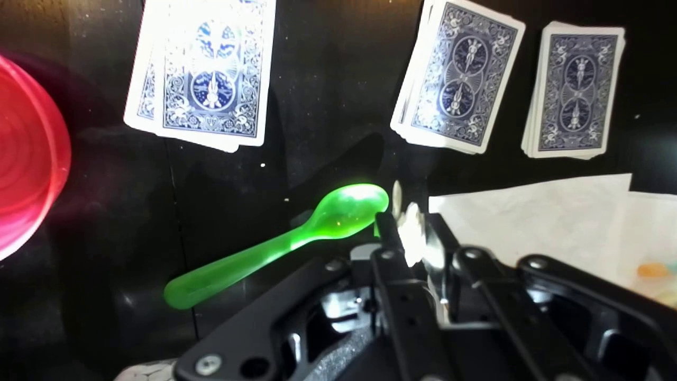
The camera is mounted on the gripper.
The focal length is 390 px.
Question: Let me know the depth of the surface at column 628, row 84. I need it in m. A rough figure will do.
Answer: 0.28 meters

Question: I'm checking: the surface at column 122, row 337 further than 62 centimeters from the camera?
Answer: no

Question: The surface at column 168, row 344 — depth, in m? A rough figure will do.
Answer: 0.27 meters

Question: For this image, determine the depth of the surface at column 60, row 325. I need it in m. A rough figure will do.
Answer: 0.25 meters

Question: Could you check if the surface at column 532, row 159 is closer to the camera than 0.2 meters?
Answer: no

